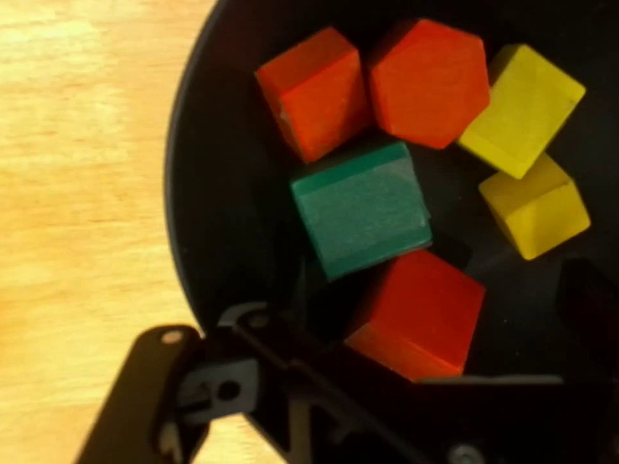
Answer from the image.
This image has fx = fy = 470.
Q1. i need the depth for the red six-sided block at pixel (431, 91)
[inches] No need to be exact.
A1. 6

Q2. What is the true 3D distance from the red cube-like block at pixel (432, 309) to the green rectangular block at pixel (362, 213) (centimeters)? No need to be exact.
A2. 4

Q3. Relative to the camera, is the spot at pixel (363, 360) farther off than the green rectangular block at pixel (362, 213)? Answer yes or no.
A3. No.

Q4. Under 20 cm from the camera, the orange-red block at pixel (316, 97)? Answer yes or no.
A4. Yes.

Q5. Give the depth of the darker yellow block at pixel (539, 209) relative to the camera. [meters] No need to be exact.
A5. 0.16

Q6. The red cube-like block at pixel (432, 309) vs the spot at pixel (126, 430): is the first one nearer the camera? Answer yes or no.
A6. No.

